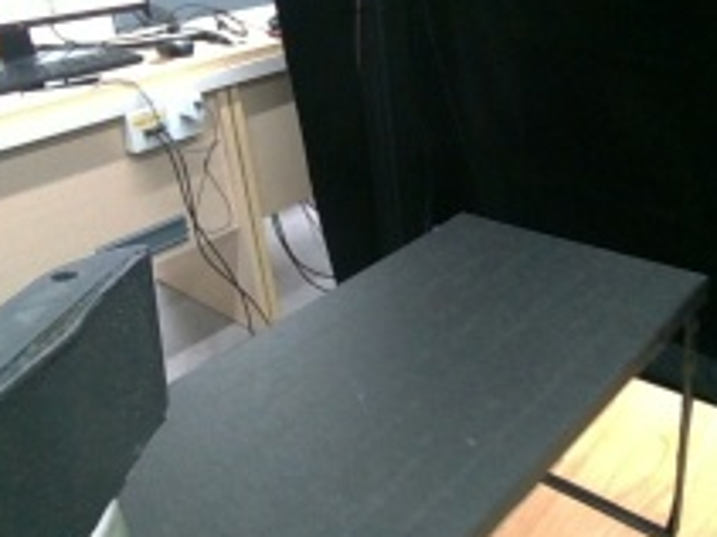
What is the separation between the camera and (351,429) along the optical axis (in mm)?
344

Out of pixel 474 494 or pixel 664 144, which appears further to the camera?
pixel 664 144

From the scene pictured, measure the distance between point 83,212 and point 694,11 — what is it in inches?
50.27

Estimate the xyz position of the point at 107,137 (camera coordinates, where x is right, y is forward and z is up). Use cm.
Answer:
(-53.4, 162.5, 28.3)

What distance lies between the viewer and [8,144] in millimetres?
1494

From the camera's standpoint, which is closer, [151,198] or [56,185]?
[56,185]

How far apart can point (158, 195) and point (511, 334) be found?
58.27 inches

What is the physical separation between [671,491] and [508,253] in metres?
0.257

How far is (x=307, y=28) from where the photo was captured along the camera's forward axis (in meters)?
1.511

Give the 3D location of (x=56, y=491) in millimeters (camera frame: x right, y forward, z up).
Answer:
(-29, 75, -21)

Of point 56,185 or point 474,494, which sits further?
point 56,185

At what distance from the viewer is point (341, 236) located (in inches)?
71.44

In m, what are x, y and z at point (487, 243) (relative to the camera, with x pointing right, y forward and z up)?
(0.089, 0.499, 0.018)

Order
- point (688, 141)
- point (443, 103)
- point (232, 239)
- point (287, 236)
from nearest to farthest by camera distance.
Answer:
point (688, 141) < point (443, 103) < point (232, 239) < point (287, 236)

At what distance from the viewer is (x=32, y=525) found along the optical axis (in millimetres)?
71

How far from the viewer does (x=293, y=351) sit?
408 millimetres

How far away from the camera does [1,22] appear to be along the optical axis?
1.735 m

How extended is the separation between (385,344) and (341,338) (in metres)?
0.027

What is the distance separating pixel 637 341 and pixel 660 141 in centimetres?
94.0

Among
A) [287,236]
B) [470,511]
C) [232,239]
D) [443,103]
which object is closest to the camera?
[470,511]

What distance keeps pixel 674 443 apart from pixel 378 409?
37.9cm

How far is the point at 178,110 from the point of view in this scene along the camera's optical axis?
167.3 cm

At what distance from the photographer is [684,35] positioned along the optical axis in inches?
43.35
